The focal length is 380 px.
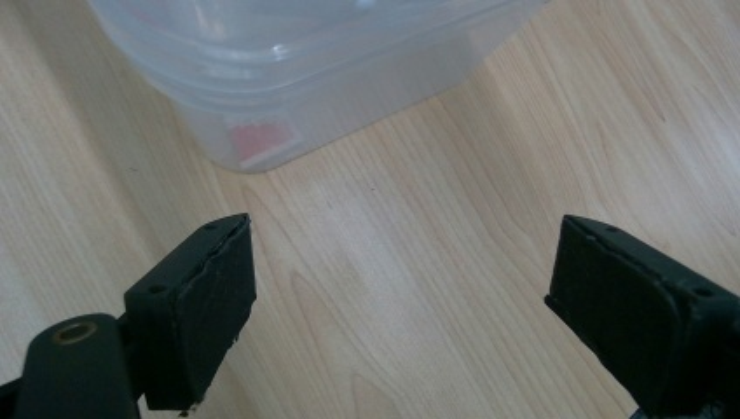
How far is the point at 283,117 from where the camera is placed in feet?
0.63

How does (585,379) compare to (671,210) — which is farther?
(671,210)

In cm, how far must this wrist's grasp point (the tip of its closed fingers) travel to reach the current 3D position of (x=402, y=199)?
10.0

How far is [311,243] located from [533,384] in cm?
14.7

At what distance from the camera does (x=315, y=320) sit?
18.8cm

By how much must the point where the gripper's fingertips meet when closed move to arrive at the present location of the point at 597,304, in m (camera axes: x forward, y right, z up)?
(-0.032, 0.040, -0.014)

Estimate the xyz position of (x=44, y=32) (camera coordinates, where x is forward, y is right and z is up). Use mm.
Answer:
(180, -155, 84)

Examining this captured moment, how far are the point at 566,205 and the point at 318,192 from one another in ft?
0.51

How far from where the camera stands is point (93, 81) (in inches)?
7.15

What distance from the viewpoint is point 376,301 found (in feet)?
0.65

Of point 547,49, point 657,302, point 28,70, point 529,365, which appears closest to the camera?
point 657,302

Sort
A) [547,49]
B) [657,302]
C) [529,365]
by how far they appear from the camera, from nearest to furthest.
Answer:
1. [657,302]
2. [529,365]
3. [547,49]

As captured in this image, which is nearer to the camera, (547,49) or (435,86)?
(435,86)

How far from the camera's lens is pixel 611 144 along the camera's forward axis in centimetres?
25.8

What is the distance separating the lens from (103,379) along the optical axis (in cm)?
5.2

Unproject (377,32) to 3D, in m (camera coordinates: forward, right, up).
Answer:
(0.227, 0.005, 0.106)

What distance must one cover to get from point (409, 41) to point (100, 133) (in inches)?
6.85

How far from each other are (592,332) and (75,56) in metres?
0.24

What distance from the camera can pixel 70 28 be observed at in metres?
0.18

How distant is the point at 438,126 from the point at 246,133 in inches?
4.31

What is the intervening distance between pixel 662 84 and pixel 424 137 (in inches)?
7.88

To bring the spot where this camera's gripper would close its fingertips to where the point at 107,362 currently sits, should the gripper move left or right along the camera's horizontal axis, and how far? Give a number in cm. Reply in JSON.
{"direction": "left", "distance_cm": 4.7}

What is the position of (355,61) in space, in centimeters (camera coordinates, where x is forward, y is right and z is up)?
(21.9, -0.8, 8.5)

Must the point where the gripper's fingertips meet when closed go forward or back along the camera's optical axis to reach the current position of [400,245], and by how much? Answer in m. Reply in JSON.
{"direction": "forward", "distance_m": 0.094}

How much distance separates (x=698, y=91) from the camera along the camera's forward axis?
0.29 m

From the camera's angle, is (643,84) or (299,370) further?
(643,84)

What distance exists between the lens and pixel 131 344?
0.06 meters
